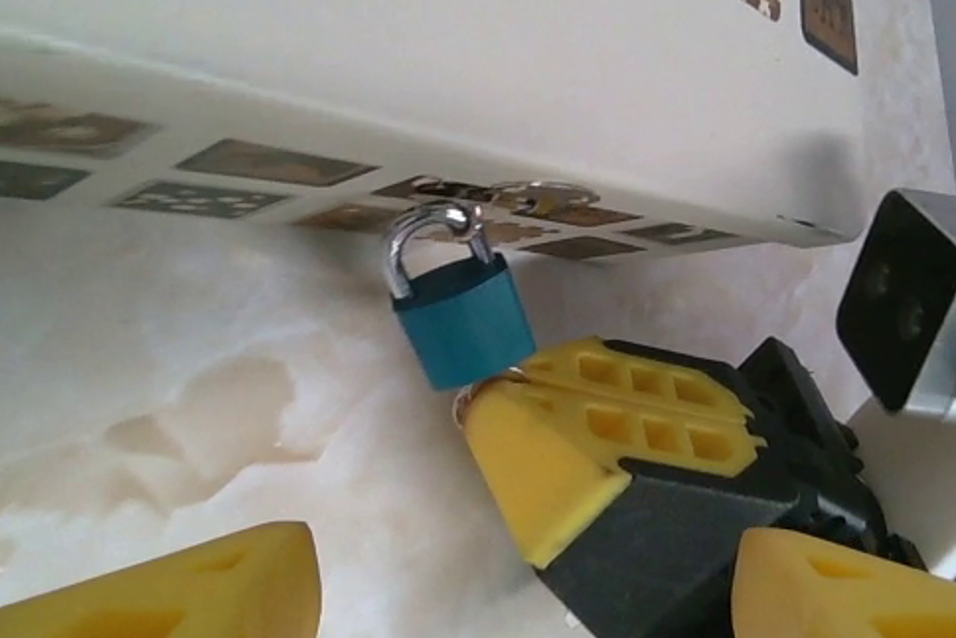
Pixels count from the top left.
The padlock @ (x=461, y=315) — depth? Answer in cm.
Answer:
around 15.4 cm
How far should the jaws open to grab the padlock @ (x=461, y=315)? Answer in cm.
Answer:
around 2.4 cm
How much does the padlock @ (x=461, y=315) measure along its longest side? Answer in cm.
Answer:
around 3.8 cm
